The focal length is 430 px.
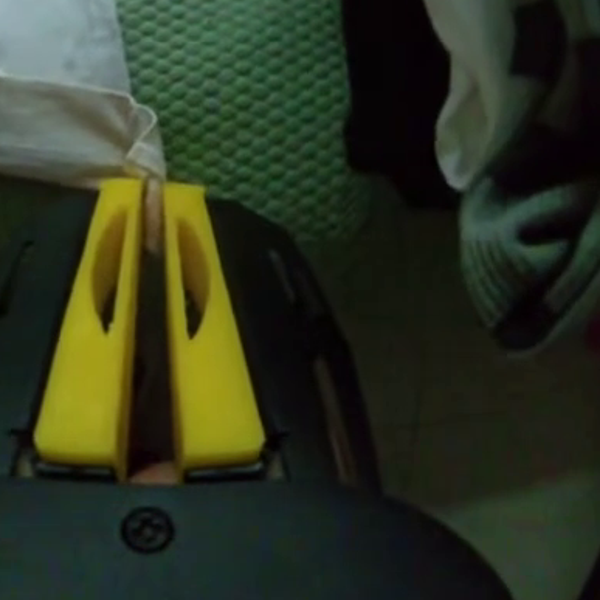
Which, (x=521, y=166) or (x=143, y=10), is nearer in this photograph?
(x=521, y=166)

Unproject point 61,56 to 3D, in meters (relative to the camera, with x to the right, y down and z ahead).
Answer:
(-0.084, -0.088, 0.124)

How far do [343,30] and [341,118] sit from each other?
0.036m

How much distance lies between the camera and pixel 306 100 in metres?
0.150

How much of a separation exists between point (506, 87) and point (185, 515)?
2.78 inches

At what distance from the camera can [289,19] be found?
0.475ft

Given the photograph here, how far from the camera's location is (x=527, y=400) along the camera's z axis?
2.531ft

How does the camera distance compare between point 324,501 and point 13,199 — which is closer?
point 324,501

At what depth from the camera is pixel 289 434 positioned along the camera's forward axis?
0.230 feet

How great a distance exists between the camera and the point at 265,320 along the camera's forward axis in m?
0.083

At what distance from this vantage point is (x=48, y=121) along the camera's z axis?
0.121 meters

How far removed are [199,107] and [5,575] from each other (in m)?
0.147

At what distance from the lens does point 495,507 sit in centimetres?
79.4

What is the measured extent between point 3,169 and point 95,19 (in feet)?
0.224

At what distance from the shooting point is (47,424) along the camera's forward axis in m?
0.060

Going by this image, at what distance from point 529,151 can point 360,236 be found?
12.2 cm

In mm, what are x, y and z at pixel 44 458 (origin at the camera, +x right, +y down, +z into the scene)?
(-37, 27, 58)

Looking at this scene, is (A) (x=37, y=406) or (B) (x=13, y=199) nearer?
(A) (x=37, y=406)

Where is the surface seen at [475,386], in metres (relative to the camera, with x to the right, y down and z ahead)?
(0.303, 0.153, 0.743)

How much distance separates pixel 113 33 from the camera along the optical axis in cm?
12.8

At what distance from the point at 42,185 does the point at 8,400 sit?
105mm
